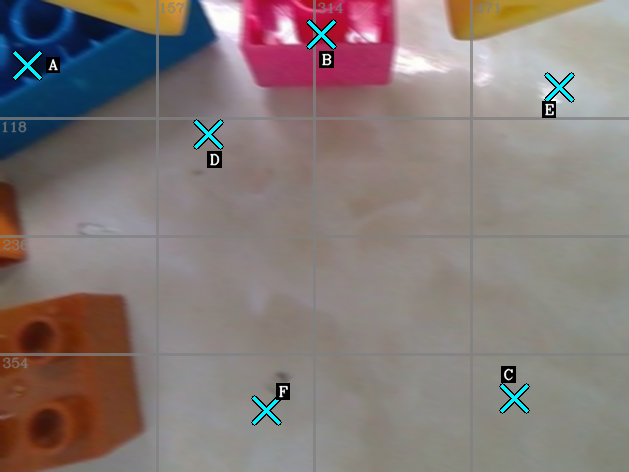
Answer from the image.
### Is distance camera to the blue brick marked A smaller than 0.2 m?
yep

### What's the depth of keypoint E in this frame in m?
0.125

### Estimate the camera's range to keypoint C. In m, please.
0.117

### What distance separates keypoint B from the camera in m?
0.111

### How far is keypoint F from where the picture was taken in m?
0.120

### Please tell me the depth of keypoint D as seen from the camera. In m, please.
0.129

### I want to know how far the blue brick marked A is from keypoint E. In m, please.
0.123

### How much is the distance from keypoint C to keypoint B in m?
0.089

